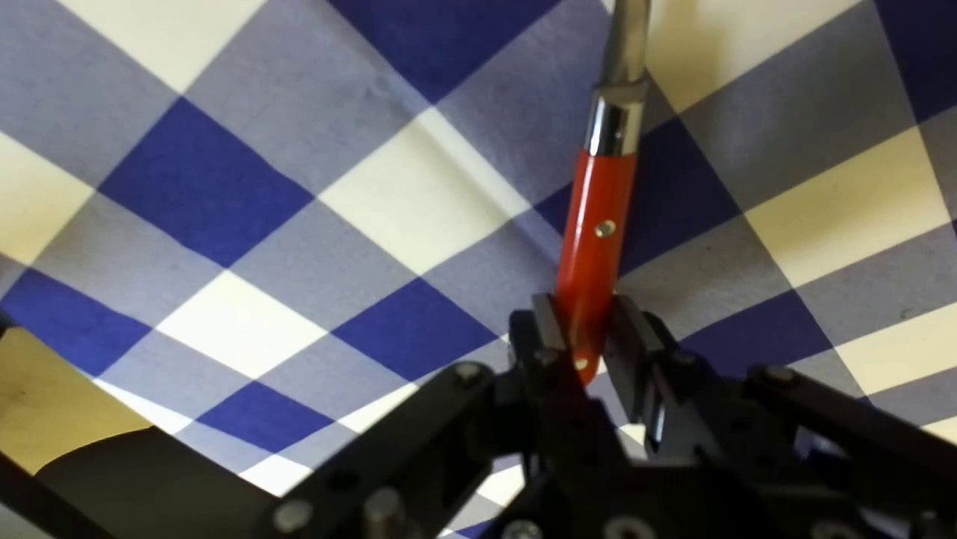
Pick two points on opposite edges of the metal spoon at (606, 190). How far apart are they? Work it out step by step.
Physical size ≈ 1.5 cm
Edges: (572, 184), (632, 195)
Size in pixels = sqrt((632 - 572)^2 + (195 - 184)^2) = 61 px
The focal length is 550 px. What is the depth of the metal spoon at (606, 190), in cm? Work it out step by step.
Distance from the camera = focal length * physical size / size in pixels = 550 * 1.5 / 61 = 13.5 cm
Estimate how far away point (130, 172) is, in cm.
14.8
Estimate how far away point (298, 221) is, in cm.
16.1
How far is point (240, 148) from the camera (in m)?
0.144
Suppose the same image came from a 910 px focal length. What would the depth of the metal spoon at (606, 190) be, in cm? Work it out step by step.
Distance from the camera = focal length * physical size / size in pixels = 910 * 1.5 / 61 = 22.4 cm
